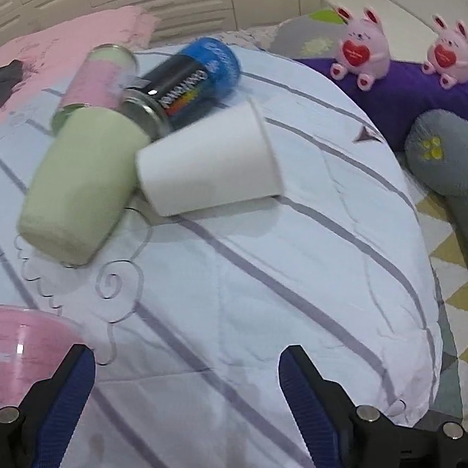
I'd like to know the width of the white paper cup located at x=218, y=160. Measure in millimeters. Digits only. 56
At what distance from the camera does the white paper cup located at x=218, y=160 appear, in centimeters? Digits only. 18.7
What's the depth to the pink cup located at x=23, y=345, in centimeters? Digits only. 15.6
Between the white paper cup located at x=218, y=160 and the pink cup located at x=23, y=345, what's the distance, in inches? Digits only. 6.1
